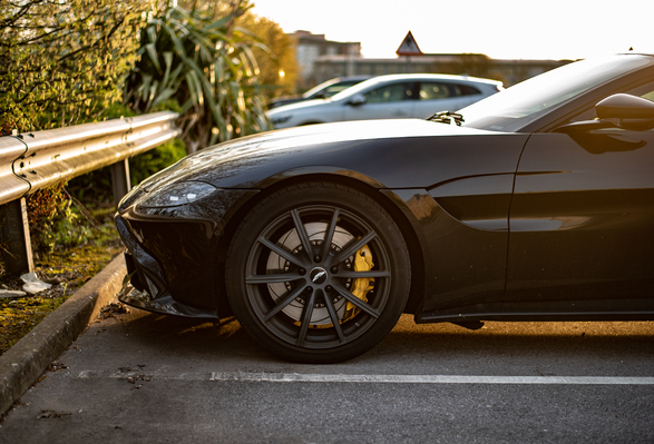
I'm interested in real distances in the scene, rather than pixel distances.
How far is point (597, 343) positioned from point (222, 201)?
2.02 m

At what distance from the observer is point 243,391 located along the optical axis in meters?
2.70

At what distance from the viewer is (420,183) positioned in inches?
114

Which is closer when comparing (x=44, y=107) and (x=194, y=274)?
(x=194, y=274)

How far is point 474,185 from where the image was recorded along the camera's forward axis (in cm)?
290

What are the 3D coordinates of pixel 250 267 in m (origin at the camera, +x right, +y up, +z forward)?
(-0.34, -0.20, 2.90)

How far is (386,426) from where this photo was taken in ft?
7.93

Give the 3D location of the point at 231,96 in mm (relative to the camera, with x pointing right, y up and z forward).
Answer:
(-1381, 1813, 9506)

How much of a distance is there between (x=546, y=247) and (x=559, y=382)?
583 mm

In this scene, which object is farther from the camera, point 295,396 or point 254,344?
point 254,344

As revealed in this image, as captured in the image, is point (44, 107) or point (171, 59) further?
point (171, 59)

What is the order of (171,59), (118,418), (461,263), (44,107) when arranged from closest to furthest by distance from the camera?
(118,418)
(461,263)
(44,107)
(171,59)

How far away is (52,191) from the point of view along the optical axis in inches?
164

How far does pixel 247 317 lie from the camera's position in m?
2.91

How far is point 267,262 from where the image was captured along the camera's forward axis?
9.80 ft

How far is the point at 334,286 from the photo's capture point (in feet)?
9.57

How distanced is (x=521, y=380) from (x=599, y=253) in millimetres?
663

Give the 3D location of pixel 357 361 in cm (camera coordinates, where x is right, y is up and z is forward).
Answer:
(14, -64, 305)

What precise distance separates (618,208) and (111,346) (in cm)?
243

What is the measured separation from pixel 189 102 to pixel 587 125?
6.51 metres

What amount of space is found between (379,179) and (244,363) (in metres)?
1.03

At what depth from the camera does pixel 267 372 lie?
2.89 m

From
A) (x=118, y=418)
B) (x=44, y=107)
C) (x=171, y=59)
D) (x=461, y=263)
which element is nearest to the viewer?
(x=118, y=418)
